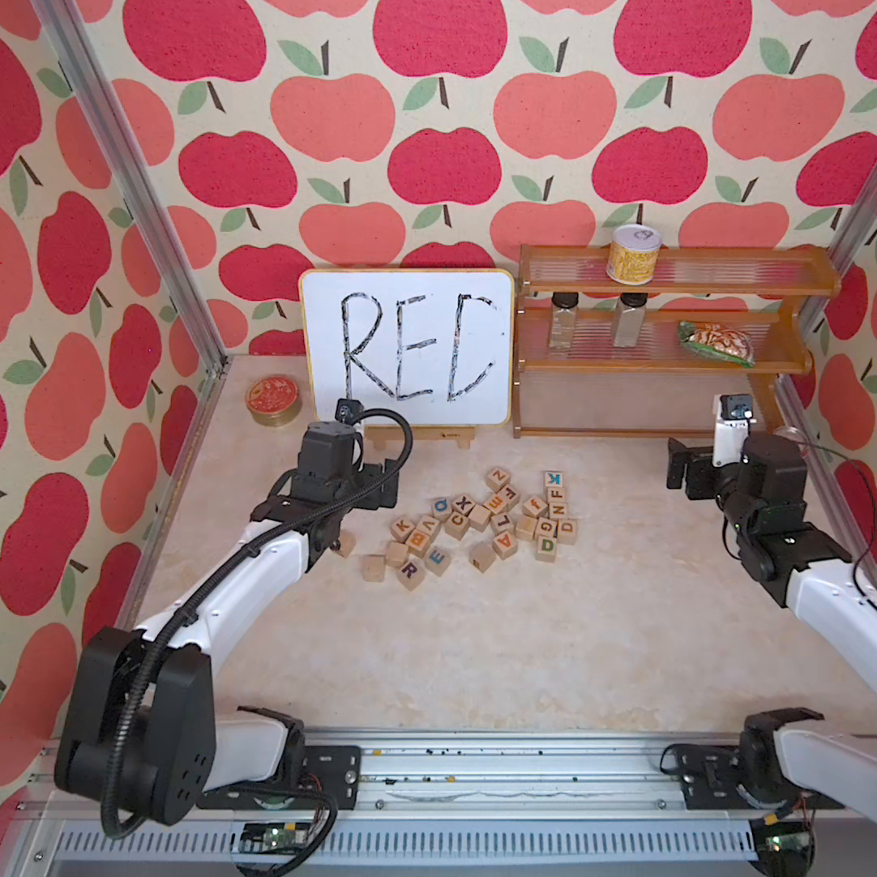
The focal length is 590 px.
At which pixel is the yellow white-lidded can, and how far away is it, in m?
(629, 265), 0.903 m
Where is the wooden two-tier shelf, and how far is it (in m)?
(708, 347), 0.972 m
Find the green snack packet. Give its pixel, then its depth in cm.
(732, 344), 96.2 cm
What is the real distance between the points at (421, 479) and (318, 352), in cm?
28.1
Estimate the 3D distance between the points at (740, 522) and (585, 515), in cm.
34.4
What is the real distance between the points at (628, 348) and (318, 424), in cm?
57.5
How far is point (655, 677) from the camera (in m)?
0.834
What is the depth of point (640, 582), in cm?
93.0
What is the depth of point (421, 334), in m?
0.979
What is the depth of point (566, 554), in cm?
94.8
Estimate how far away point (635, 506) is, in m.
1.011
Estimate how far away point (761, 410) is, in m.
1.129
